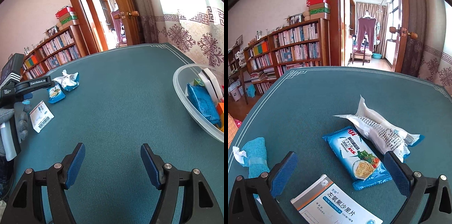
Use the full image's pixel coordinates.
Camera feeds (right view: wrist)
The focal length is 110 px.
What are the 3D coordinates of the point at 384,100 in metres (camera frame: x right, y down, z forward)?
(0.111, -0.031, 0.248)

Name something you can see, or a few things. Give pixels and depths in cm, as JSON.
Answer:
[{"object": "blue cloth pouch", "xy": [254, 155], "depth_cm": 11.6}, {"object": "white medicine box", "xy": [334, 205], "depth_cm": 8.6}, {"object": "blue cracker packet", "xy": [354, 158], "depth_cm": 12.9}]

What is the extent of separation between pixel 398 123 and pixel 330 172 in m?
0.16

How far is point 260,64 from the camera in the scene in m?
1.32

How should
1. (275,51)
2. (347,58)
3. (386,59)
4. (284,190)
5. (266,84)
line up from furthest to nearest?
(386,59)
(347,58)
(266,84)
(275,51)
(284,190)

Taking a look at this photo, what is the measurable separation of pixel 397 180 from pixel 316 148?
12.9 centimetres

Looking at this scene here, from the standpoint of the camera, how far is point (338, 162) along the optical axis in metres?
0.15

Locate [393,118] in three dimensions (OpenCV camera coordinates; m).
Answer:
(0.112, 0.012, 0.205)

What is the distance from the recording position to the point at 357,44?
2273 mm

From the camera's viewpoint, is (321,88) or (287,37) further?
(287,37)

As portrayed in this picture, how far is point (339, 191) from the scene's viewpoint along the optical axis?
10.0cm

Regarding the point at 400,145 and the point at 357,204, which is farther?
the point at 400,145

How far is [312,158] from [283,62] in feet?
5.16

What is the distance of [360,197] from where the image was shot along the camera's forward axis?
0.11m

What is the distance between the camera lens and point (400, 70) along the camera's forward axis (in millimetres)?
552

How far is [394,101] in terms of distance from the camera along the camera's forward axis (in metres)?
0.25

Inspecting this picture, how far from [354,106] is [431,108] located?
9.32 inches

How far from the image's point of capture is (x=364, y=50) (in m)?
2.56
